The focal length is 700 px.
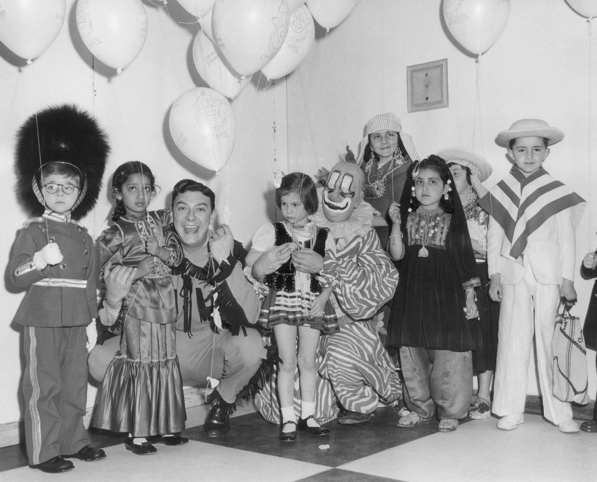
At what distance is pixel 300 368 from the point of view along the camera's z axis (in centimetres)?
340

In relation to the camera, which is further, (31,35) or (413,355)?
(413,355)

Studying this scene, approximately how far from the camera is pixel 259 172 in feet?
15.8

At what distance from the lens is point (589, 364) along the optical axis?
12.1 feet

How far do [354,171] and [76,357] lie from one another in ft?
5.27

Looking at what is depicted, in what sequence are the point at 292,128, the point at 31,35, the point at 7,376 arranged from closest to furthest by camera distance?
1. the point at 31,35
2. the point at 7,376
3. the point at 292,128

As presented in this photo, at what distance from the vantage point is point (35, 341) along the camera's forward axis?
285cm

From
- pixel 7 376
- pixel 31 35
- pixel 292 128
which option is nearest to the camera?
pixel 31 35

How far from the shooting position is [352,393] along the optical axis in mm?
3598

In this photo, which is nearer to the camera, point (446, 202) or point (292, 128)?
point (446, 202)

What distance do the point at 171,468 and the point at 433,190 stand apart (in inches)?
71.4

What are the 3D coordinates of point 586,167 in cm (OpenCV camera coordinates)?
(153, -39, 372)

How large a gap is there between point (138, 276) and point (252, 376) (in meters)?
0.78

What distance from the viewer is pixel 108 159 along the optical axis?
3.79 metres

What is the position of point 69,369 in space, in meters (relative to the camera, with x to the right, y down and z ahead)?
(-0.97, 0.54, 2.95)

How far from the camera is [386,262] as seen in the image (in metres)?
3.52

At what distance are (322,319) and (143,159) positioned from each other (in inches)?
57.7

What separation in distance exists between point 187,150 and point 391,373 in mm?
1599

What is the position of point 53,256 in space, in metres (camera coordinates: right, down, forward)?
(-0.95, 0.06, 2.71)

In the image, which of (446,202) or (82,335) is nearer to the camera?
(82,335)

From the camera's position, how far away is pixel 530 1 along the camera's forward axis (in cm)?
392

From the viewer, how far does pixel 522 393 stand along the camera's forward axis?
3.46 metres

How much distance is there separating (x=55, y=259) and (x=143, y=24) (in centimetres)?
122
